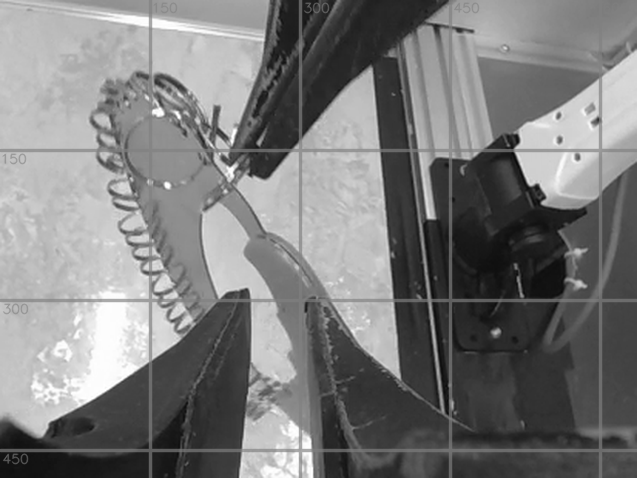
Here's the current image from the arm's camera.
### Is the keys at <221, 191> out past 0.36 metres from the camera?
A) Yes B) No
B

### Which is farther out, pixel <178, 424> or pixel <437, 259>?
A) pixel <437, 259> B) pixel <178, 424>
A

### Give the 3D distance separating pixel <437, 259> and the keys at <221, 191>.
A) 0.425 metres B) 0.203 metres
A

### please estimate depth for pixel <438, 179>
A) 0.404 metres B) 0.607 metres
B

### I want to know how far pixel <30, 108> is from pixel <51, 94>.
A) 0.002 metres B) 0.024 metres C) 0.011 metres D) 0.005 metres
B

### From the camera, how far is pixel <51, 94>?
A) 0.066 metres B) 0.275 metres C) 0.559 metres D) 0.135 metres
C

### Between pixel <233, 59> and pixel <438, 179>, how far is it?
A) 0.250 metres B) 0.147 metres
A

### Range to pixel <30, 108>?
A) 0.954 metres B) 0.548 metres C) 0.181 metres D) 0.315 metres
B

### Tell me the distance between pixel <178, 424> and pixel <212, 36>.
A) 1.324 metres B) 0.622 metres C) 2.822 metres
B

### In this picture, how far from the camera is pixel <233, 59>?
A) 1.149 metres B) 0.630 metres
B

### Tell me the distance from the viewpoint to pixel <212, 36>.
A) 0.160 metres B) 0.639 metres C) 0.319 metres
B

